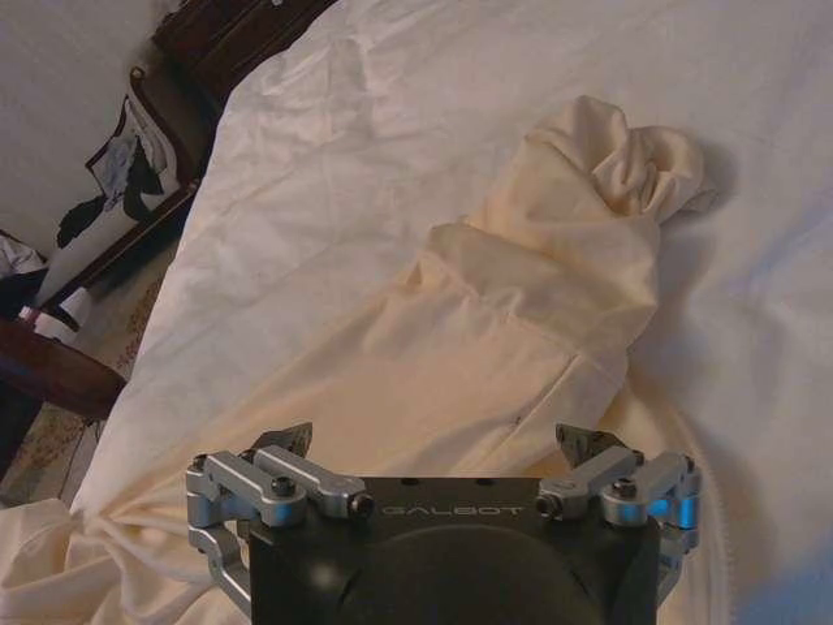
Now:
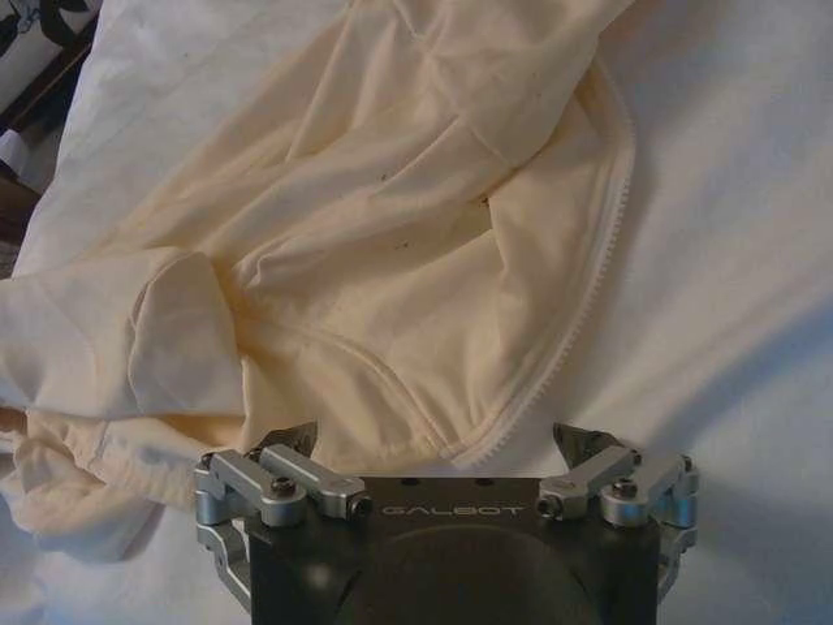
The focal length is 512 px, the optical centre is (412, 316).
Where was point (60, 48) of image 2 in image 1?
[135, 222]
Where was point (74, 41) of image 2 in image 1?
[148, 216]
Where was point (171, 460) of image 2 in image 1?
out of view
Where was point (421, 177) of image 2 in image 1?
[467, 442]
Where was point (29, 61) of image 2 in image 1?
[108, 233]
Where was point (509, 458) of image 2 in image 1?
out of view
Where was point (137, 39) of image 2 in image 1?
[219, 254]
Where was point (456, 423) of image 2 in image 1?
out of view
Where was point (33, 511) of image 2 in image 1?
out of view
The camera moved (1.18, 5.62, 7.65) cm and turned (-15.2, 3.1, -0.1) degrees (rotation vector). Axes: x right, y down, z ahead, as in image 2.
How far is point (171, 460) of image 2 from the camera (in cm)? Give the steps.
Match in image 1: out of view, so can't triangulate
Estimated depth ≈ 28.9 cm
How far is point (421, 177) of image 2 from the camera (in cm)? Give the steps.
Match in image 1: (467, 442)
Lens distortion: small
Without the rotation = (467, 442) rotated by (15.2, -3.1, 0.1) degrees = (438, 304)
Disparity in y = 304 − 177 = 127 px
Pixels from centre = 304 − 316 = -12 px
Depth = (focal length × move down − pixels from centre × move ahead) / disparity = (512 × 5.62 − (-12) × 7.65) / 127 = (2877.44 − (-91.8)) / 127 = 2969.24 / 127 = 23.4 cm
